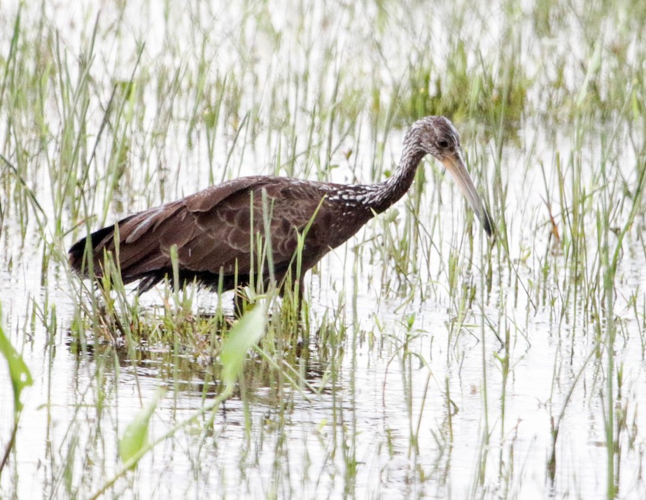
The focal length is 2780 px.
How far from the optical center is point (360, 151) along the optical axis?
55.4ft

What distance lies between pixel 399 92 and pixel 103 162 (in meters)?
2.58

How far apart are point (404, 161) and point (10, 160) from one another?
94.3 inches

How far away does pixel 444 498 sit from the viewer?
8008mm

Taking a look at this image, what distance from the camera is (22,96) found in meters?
14.5

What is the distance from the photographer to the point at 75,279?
42.3 ft

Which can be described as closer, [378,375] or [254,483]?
[254,483]

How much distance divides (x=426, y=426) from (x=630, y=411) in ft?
3.01

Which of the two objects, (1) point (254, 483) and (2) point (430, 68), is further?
(2) point (430, 68)

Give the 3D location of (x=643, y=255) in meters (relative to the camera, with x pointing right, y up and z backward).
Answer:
(1.67, -0.03, -14.51)

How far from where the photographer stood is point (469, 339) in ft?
39.0

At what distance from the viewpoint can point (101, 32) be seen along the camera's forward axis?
1986 cm

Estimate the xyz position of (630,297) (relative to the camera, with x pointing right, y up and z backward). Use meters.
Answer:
(1.39, -0.21, -12.55)

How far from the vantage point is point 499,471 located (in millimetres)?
8500

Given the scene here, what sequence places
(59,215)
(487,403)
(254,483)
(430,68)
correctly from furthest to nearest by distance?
1. (430,68)
2. (59,215)
3. (487,403)
4. (254,483)

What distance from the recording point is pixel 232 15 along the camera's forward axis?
21796mm

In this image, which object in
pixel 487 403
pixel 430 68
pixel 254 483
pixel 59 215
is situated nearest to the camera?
pixel 254 483

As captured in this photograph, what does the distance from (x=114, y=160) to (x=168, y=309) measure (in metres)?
1.55

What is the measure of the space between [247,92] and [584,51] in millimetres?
2707

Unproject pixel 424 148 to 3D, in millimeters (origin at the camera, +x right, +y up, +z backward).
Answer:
(480, 479, -13164)

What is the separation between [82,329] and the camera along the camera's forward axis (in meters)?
9.61

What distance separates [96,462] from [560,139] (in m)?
10.1

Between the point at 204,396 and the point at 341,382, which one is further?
the point at 341,382
